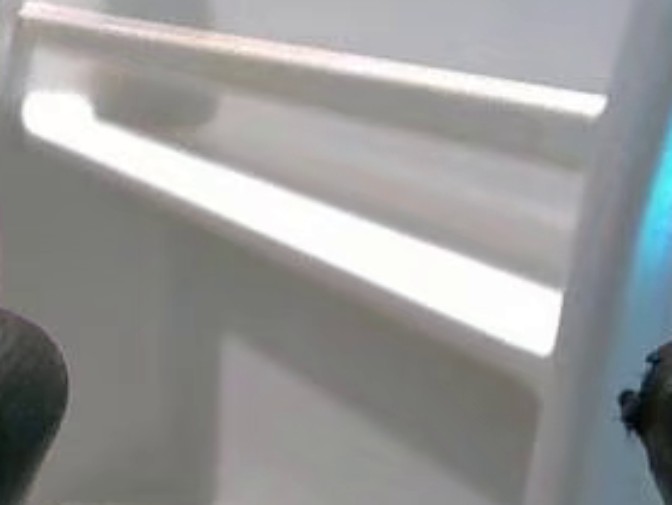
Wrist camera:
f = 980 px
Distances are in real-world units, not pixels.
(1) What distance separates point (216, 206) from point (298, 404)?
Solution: About 129 mm, straight-line.
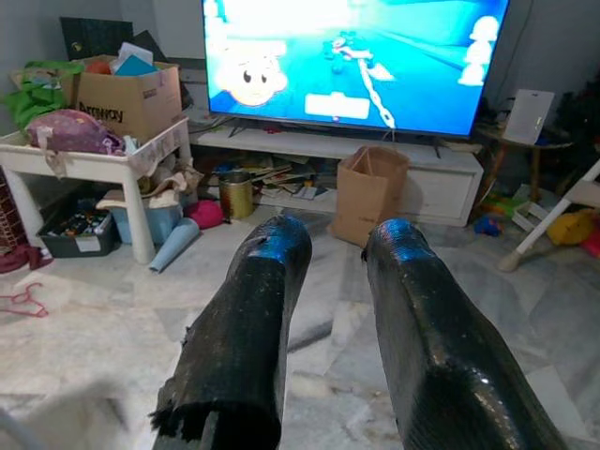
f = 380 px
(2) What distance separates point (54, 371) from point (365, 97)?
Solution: About 1434 mm, straight-line.
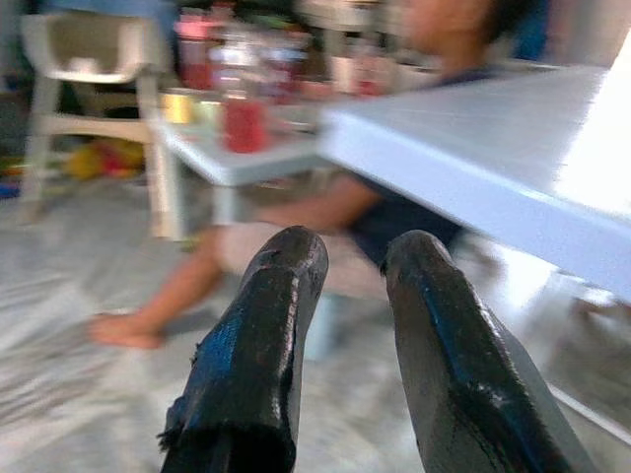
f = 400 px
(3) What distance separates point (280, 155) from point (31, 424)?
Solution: About 810 mm, straight-line.
